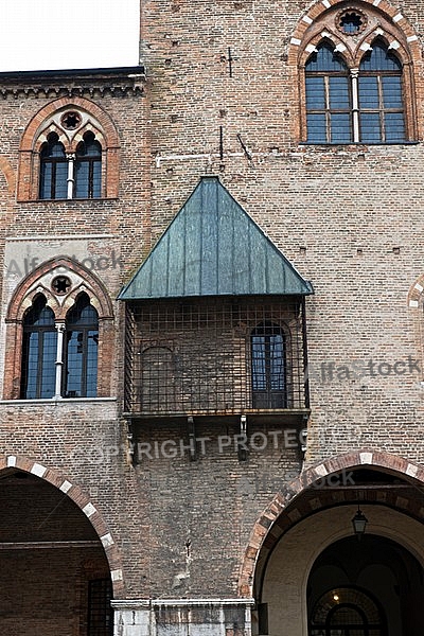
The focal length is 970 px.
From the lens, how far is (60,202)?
2153 cm

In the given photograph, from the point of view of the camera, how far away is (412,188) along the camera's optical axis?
69.5 ft

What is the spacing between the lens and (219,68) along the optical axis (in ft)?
73.3

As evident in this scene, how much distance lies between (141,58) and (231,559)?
37.5 ft

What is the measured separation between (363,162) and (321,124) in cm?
145

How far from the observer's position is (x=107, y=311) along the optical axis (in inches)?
813

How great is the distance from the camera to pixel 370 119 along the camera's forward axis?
22.1m

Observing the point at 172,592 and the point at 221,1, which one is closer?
the point at 172,592

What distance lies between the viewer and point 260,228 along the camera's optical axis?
21.0 meters

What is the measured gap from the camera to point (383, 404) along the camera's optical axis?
19.8m

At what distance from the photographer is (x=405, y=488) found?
20766mm

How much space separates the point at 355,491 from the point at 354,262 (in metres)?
5.41

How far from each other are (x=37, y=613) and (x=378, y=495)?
814 cm

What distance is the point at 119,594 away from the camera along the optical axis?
744 inches

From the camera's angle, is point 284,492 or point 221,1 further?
point 221,1

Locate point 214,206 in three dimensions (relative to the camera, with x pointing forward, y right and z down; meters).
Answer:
(21.06, 0.06, -2.42)

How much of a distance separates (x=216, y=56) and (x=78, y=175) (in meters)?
4.22

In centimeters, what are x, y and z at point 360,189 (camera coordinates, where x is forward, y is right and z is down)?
(2122, 324, -280)

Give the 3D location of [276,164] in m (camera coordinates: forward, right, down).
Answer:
(21.55, 1.42, -3.39)

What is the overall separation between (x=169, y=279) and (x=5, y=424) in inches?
177
